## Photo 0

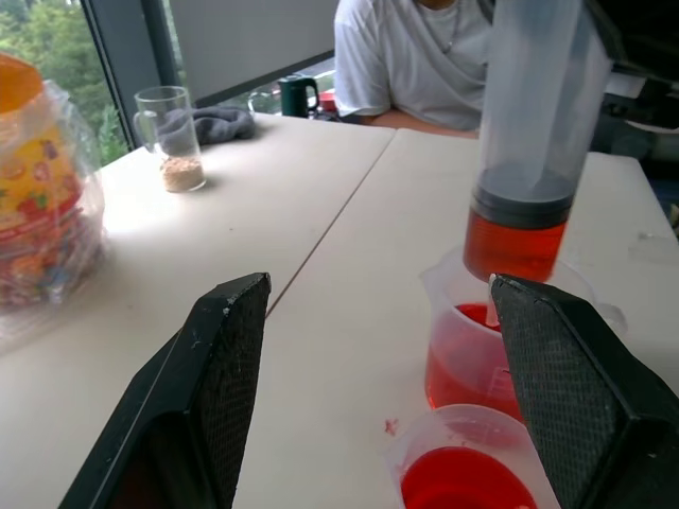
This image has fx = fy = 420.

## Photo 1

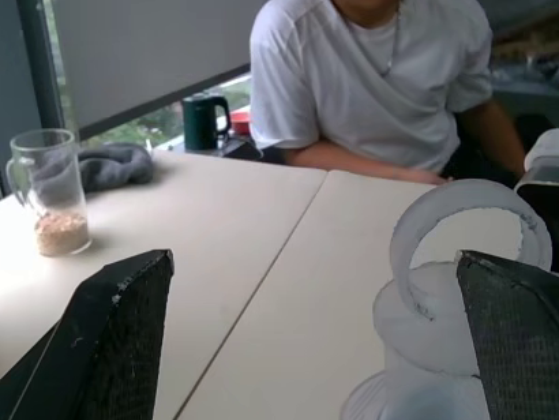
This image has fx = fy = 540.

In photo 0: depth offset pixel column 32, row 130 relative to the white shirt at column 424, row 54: -57.7 cm
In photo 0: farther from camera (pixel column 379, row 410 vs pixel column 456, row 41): pixel column 456, row 41
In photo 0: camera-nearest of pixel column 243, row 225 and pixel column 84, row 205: pixel column 84, row 205
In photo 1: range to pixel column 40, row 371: 6.3 cm
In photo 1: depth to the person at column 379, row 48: 96.9 cm
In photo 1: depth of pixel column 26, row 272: 52.5 cm
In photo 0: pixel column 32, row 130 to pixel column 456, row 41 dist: 84.8 cm
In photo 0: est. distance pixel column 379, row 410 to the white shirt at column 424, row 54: 84.8 cm
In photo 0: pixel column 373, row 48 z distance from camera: 91.4 cm
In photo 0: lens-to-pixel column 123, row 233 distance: 46.6 cm
